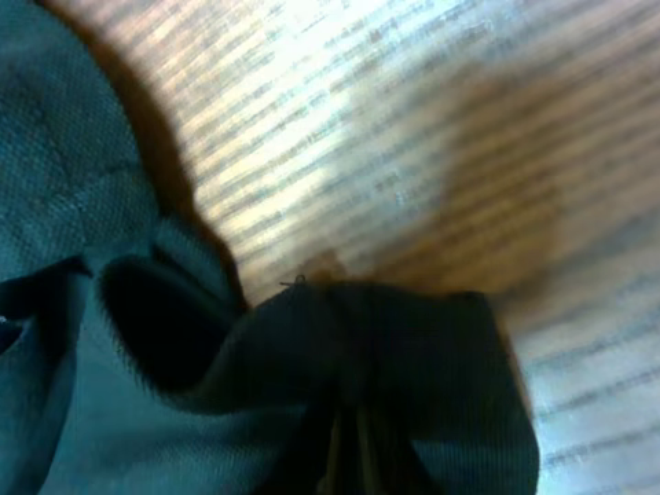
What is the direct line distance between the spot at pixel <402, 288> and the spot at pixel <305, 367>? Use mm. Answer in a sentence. From the spot at pixel <402, 288> to the spot at pixel <305, 367> it is 25 mm.
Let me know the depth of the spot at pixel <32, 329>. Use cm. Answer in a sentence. The estimated depth of the spot at pixel <32, 329> from the camera is 10.4 cm.
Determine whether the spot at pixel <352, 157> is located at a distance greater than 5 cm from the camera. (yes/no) yes
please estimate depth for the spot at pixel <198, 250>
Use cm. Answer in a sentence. The estimated depth of the spot at pixel <198, 250> from the camera is 9.8 cm.
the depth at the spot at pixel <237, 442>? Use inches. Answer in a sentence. Seen from the camera, the spot at pixel <237, 442> lies at a depth of 3.7 in.
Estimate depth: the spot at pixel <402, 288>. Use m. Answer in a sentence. The z-distance from the camera to the spot at pixel <402, 288> is 0.093 m.
